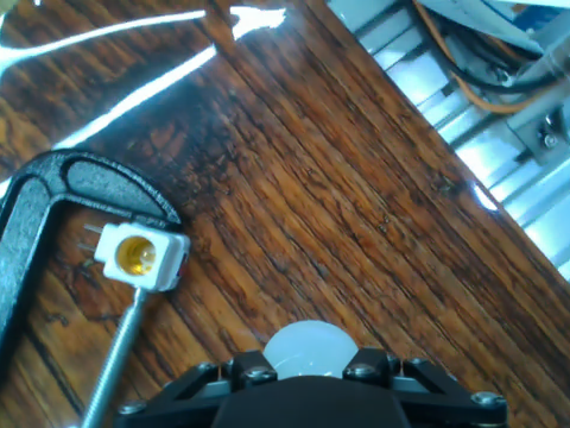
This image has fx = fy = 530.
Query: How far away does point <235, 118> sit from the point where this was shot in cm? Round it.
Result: 43 cm, roughly.
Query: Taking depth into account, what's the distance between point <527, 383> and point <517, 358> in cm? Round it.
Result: Around 2 cm, point to point.
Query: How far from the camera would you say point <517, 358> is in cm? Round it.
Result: Estimated at 40 cm.
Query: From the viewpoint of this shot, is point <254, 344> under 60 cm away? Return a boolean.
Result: true
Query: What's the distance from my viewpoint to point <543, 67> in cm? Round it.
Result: Point <543, 67> sits about 32 cm away.
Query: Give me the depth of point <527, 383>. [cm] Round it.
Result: Close to 40 cm.
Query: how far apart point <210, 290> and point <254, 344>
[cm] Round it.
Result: It comes to 5 cm.
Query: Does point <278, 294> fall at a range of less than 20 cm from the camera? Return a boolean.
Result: false
